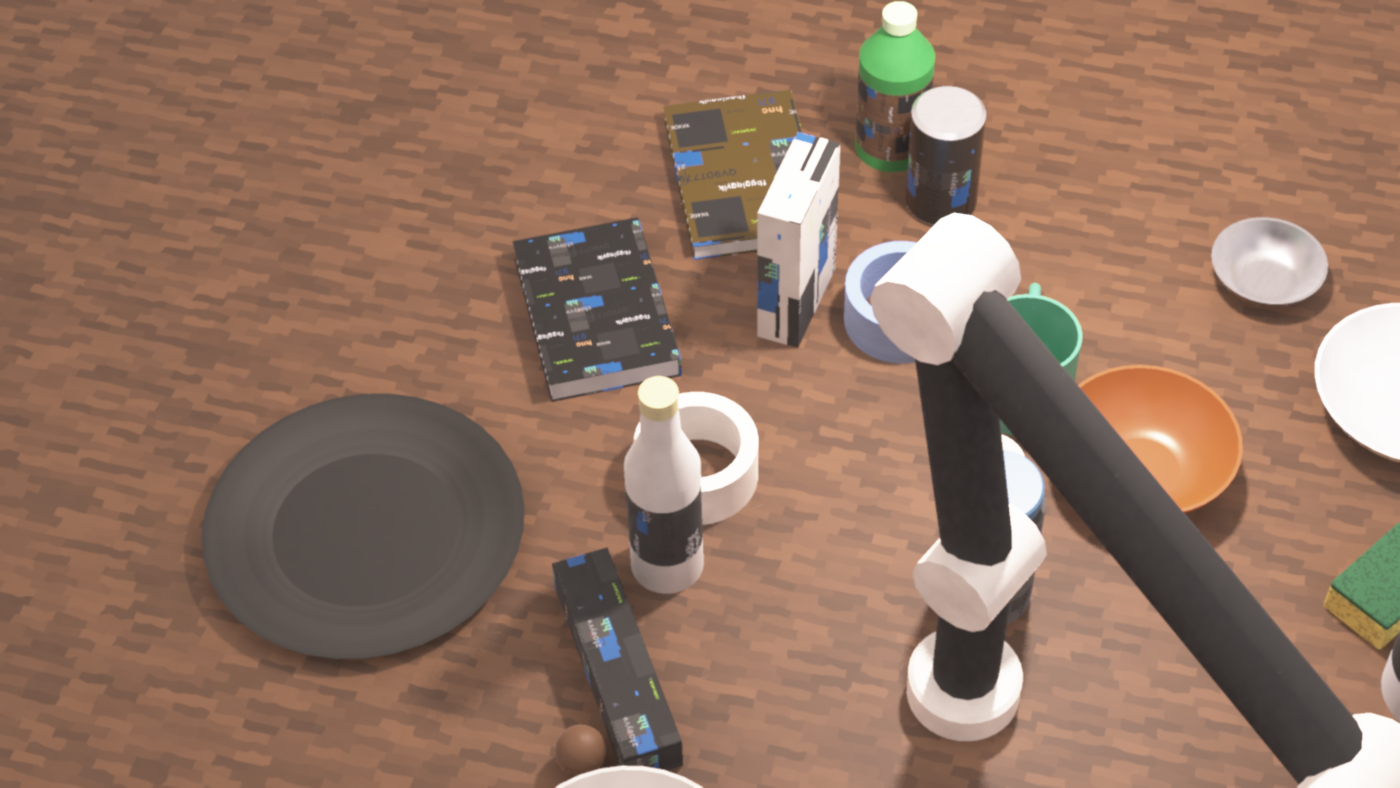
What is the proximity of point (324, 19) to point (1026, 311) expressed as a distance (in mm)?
796

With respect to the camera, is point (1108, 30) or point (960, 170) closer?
point (960, 170)

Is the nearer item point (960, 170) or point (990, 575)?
point (990, 575)

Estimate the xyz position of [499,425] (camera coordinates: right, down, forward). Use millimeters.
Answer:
(-174, 27, 2096)

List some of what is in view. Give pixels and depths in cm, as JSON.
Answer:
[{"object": "bottle", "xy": [891, 88], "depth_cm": 218.4}, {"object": "ball", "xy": [580, 750], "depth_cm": 185.6}]

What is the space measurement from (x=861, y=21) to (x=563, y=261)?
43.5 centimetres

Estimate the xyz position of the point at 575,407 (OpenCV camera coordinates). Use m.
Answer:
(-0.108, 0.012, 2.107)

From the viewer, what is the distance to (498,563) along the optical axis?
6.533ft

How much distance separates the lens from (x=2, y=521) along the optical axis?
204.4cm

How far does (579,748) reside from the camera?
1.86 m

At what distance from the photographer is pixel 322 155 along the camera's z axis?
2297 mm

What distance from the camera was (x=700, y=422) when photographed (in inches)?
81.25

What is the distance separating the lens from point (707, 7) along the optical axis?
241.2 cm

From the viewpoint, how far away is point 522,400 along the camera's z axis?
2.11 meters

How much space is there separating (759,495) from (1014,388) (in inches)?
21.17

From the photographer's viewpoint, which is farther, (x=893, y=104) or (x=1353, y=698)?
(x=893, y=104)

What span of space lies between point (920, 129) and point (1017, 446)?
11.90 inches

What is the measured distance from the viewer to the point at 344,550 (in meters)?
2.01
